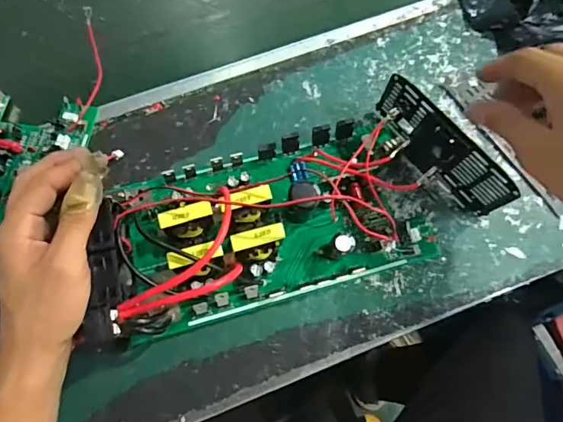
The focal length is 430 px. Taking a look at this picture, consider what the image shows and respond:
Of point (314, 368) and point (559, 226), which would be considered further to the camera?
point (559, 226)

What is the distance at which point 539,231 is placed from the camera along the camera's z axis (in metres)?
0.38

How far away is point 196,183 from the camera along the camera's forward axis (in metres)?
0.37

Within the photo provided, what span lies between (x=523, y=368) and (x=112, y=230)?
55.4 centimetres

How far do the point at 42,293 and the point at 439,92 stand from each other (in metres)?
0.37

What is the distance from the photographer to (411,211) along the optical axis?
0.38 m

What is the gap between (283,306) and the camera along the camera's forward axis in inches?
14.04

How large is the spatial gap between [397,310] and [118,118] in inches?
11.90

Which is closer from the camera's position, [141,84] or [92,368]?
[92,368]

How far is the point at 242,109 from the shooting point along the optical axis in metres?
0.40

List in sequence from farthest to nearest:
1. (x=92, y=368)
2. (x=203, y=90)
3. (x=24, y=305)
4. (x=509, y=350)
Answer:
1. (x=509, y=350)
2. (x=203, y=90)
3. (x=92, y=368)
4. (x=24, y=305)

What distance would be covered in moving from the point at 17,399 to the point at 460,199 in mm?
364

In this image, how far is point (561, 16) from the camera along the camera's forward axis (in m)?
0.43

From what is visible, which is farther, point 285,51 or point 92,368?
point 285,51

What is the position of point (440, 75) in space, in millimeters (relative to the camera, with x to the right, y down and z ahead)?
(154, -132, 421)

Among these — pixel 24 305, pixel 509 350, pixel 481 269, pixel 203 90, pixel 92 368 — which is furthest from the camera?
pixel 509 350

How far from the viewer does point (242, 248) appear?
1.065 feet

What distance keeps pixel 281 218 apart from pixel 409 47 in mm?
220

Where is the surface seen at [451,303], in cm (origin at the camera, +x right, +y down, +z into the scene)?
(13.9, 7.5, 36.4)

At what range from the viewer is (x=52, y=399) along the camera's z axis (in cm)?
28.9

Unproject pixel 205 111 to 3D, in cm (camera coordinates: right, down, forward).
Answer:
(-7.2, -9.4, 40.1)

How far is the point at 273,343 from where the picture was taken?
1.147 feet

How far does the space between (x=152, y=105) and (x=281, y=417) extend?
78.5 cm
